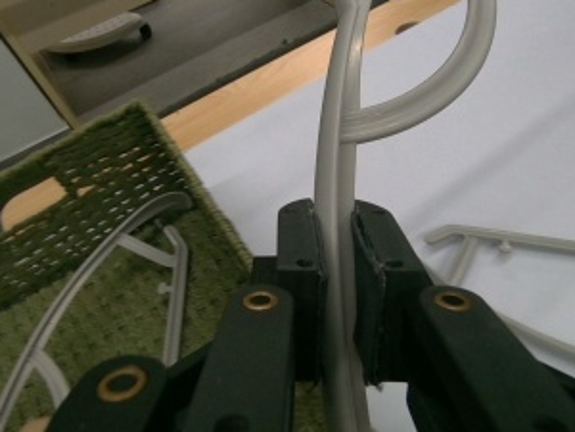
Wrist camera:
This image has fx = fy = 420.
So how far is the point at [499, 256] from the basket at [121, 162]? The distance is about 30.7 cm.
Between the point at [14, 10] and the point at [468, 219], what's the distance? My estimate is 132.8 cm.
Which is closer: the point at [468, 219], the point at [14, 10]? Looks like the point at [468, 219].
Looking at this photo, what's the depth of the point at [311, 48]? The depth is 55.0 cm.
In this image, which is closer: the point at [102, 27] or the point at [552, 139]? That would be the point at [552, 139].
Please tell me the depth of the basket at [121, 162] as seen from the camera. I'd estimate 33.4 cm.
